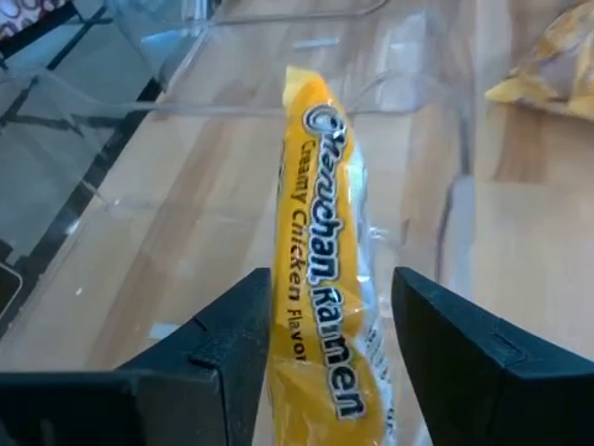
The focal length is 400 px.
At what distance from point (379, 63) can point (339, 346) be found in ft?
1.011

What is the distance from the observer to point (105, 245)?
0.280 metres

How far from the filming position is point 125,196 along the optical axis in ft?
1.002

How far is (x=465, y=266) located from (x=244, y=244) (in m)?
0.134

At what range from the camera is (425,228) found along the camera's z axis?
24.3 cm

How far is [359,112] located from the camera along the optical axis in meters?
0.313

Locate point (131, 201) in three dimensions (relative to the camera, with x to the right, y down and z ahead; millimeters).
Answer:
(-124, -16, 302)

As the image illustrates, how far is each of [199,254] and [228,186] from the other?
5.8cm

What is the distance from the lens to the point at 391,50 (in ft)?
1.161

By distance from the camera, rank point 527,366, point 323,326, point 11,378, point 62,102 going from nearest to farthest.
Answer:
point 11,378
point 527,366
point 323,326
point 62,102

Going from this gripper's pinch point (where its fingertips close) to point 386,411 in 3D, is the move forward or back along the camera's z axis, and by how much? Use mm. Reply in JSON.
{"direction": "back", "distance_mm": 18}

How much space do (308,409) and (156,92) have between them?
0.358m

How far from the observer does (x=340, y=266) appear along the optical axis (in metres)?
0.097

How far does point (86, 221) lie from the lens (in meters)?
0.298

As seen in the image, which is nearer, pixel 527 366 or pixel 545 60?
pixel 527 366

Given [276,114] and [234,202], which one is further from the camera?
[276,114]

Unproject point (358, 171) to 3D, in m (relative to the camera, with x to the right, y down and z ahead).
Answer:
(0.016, -0.014, 0.108)

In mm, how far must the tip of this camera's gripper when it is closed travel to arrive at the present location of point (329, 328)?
18

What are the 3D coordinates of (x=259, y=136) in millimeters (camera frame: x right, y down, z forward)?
(-30, -68, 318)

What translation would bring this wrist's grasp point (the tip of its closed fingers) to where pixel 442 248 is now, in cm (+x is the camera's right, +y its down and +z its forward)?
(7.3, -0.3, 12.4)

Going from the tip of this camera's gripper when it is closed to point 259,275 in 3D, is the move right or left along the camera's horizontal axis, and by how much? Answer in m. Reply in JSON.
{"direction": "left", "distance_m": 0.021}

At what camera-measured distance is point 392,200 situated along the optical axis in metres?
0.260

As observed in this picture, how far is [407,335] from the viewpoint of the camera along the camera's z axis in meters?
0.095

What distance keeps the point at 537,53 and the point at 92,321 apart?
33.6 centimetres

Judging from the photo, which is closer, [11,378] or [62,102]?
[11,378]

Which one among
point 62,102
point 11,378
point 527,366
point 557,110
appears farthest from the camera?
point 62,102
